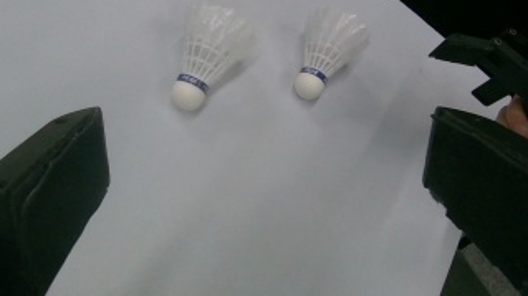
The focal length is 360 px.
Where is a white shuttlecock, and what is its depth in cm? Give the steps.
Pixel: (336, 32)
Endpoints: (305, 35), (340, 68)
Size in the image = √((340 − 305)² + (68 − 35)²) = 48 px
True size ≈ 4.4 cm
Depth = focal length × true size / size in the image = 360 × 4.4 / 48 = 33.0 cm
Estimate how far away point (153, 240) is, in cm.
23.0
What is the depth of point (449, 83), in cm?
41.2
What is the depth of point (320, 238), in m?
0.269
